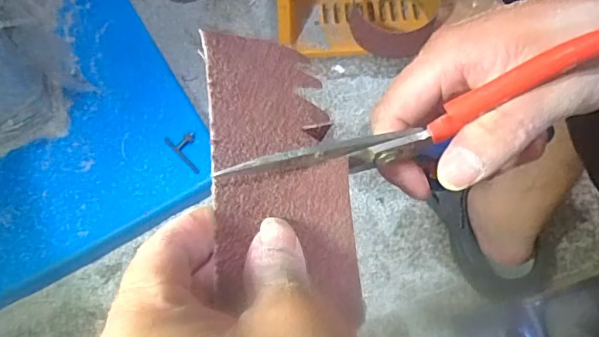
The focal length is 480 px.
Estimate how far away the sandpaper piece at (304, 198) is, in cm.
20.0
